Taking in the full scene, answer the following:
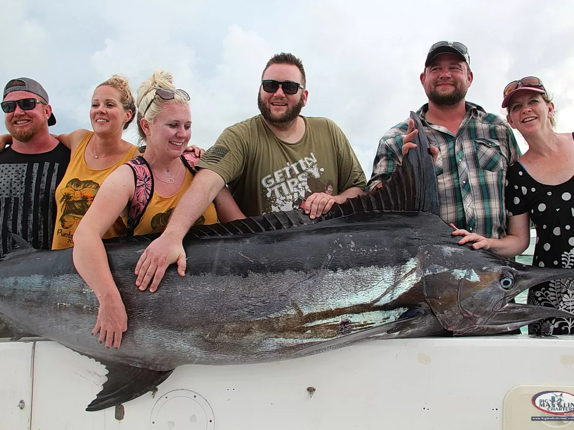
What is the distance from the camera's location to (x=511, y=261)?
6.56 ft

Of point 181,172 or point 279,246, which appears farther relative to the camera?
point 181,172

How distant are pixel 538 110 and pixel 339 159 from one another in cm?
118

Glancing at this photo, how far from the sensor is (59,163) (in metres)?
2.94

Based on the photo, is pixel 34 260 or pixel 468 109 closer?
pixel 34 260

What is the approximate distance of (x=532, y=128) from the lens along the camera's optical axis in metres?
2.47

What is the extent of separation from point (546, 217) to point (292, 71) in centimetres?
174

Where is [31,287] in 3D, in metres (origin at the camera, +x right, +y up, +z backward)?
(-1.18, -0.33, -2.04)

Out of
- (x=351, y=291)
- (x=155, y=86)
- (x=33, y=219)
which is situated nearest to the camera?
(x=351, y=291)

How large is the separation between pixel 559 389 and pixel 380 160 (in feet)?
5.16

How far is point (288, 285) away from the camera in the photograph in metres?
1.85

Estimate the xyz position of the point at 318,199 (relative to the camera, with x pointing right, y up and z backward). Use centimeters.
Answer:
(16, 8, -224)

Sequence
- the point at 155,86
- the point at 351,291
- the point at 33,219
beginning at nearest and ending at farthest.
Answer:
the point at 351,291 → the point at 155,86 → the point at 33,219

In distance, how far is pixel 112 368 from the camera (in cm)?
191

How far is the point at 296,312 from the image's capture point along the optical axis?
1.81 metres

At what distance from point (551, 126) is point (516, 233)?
26.8 inches

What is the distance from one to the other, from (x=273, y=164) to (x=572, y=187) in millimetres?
1698

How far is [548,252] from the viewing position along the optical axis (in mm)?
2401

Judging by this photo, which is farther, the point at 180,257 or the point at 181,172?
the point at 181,172

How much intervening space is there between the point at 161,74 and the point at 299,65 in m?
0.94

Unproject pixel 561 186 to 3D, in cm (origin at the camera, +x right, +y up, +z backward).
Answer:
(151, 16, -240)

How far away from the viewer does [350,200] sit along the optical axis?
221 cm

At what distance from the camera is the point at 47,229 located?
9.17 ft
